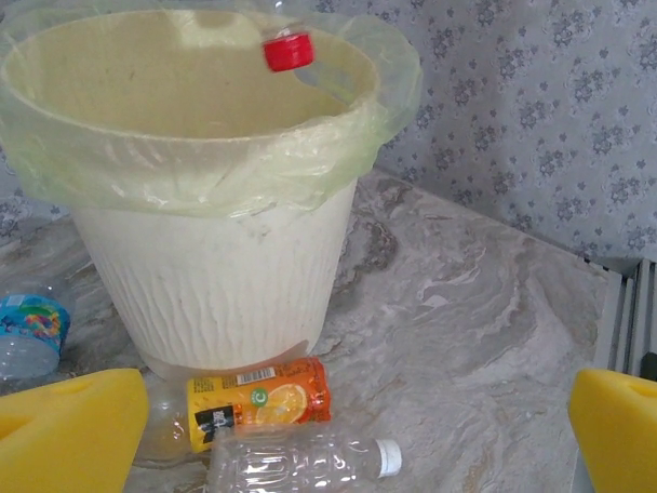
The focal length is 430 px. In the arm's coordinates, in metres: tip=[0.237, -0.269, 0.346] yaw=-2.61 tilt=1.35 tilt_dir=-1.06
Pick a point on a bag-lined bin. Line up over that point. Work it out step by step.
Bag-lined bin: pixel (205, 266)
Where the gripper would land: below the image
Error right in the image: about -0.091 m
Error up in the image: about 0.164 m
Image right, in the arm's axes = (cos(yaw), sin(yaw)) = (cos(-2.61), sin(-2.61)) = (-0.862, -0.507)
Image up, in the arm's axes = (-sin(yaw), cos(yaw)) = (0.507, -0.862)
Move = error right * image right + error up * image up = -0.091 * (-0.862, -0.507) + 0.164 * (0.507, -0.862) = (0.162, -0.095) m
New position = tip + move = (0.237, -0.269) + (0.162, -0.095) = (0.399, -0.364) m
Distance to move = sqrt(0.162^2 + (-0.095)^2) = 0.188 m
Lined up before moving (within 0.02 m)? 0.188 >= 0.02, so no
